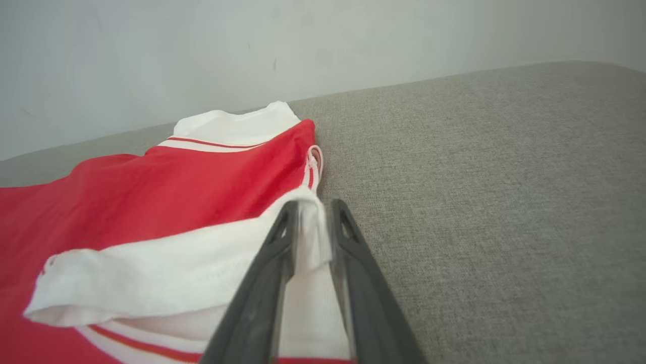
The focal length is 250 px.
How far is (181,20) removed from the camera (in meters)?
0.36

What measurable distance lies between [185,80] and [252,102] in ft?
0.39

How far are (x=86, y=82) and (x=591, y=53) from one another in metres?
0.84

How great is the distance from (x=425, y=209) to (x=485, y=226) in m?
0.03

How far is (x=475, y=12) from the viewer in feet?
1.09

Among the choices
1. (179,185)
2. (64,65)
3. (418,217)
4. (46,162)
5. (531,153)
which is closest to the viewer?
(418,217)

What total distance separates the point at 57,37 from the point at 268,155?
516 mm

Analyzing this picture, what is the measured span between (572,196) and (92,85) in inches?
26.67

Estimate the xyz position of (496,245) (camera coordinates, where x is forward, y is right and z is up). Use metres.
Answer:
(0.118, 0.083, -0.021)

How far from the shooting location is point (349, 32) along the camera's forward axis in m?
0.36

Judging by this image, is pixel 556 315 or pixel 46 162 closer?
pixel 556 315

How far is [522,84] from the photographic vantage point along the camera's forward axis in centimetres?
22.5

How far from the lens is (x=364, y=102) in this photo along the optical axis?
246 mm

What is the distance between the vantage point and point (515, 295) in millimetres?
103

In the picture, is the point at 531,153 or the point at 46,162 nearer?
the point at 531,153

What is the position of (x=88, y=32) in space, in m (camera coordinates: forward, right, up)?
(0.375, -0.382, 0.275)

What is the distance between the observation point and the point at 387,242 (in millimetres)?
128

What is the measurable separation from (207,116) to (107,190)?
0.390 ft

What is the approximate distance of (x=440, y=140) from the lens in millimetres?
177

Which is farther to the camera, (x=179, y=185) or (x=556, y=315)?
(x=179, y=185)

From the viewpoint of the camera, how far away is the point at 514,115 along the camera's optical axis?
0.19 meters

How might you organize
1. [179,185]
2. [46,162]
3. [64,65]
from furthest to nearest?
[64,65] > [46,162] > [179,185]

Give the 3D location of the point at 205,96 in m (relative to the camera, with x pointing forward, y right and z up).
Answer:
(0.445, -0.214, 0.191)
